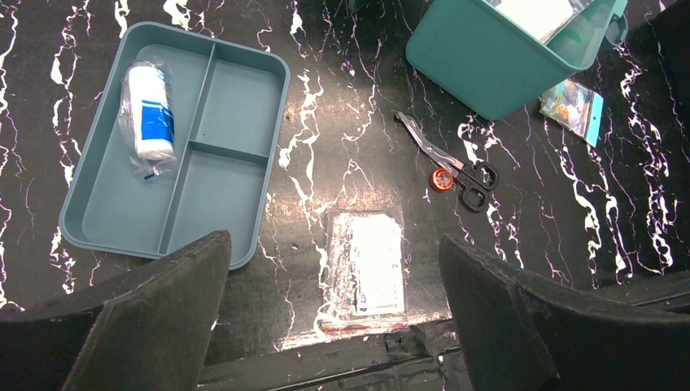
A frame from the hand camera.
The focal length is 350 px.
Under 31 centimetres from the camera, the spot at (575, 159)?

no

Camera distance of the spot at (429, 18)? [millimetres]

Close to 355 millimetres.

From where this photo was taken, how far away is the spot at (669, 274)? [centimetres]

Depth: 44.7 centimetres.

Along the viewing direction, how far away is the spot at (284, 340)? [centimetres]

About 32.4 centimetres from the camera.

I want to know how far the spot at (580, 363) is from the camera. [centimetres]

6.3 centimetres or so.

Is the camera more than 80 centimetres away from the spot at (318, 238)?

no

